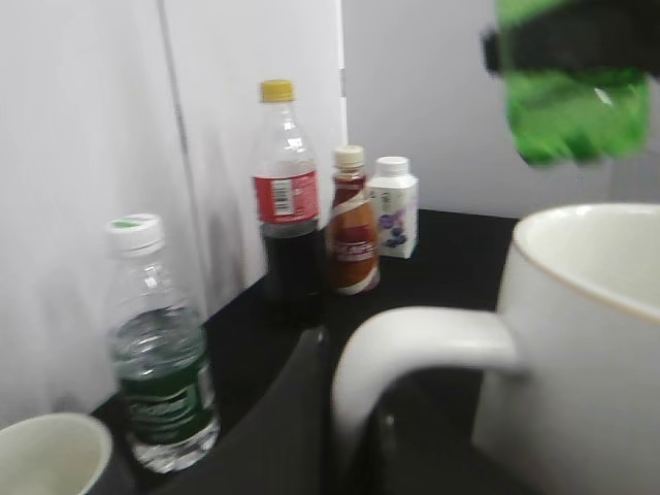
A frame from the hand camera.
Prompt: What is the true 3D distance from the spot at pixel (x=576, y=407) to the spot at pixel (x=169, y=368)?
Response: Roughly 29.1 cm

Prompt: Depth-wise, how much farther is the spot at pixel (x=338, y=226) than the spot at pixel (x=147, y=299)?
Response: Roughly 24.2 cm

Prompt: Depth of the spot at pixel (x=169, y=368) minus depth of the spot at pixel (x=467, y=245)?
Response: Roughly -37.3 cm

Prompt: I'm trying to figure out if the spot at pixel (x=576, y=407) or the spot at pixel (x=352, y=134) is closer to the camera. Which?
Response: The spot at pixel (x=576, y=407)

